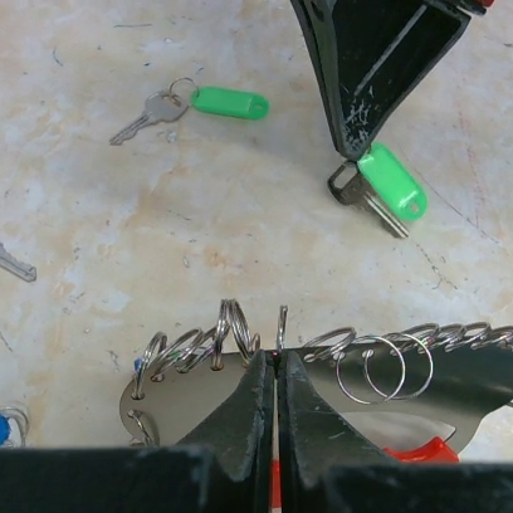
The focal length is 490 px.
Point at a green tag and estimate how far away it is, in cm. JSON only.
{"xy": [385, 172], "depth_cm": 25.4}
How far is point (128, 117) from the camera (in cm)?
29.7
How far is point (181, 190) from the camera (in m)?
0.276
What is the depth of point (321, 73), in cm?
22.6
